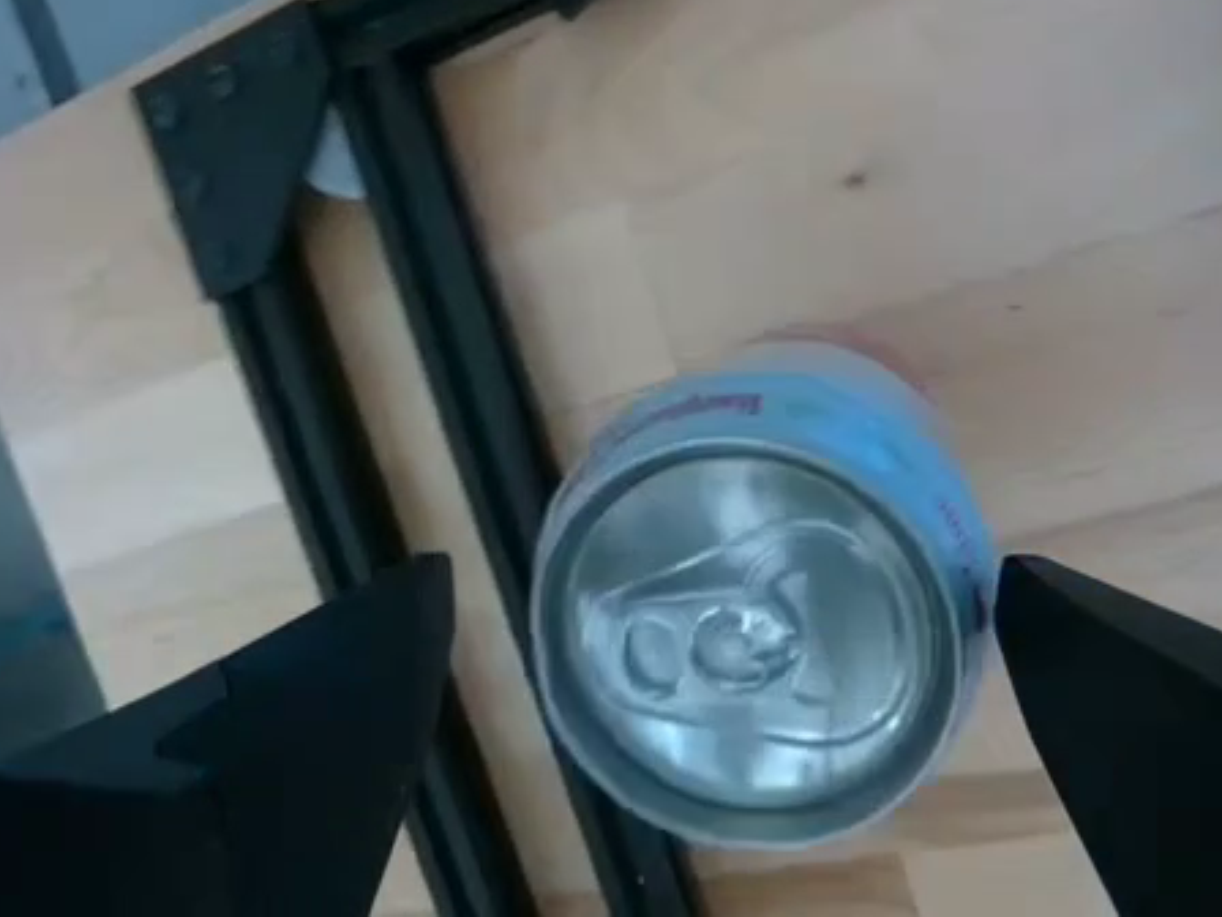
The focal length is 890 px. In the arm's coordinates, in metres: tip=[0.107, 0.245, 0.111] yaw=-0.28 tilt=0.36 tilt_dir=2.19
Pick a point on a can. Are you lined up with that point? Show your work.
Can: at (762, 607)
Spot straight below the gripper: (725, 584)
Offset right in the picture ≈ 0.005 m
Offset up in the picture ≈ -0.003 m
Picture right, in the arm's axes = (cos(yaw), sin(yaw)) = (cos(-0.28), sin(-0.28)) = (0.961, -0.276)
Picture up, in the arm's axes = (-sin(yaw), cos(yaw)) = (0.276, 0.961)
Move = offset right × picture right + offset up × picture up = 0.005 × (0.961, -0.276) + (-0.003) × (0.276, 0.961) = (0.004, -0.004) m
Target = tip + move = (0.107, 0.245) + (0.004, -0.004) = (0.111, 0.241) m
Length of the move = √(0.004² + (-0.004)²) = 0.006 m
Lined up (within 0.02 m)? 0.006 < 0.02, so yes
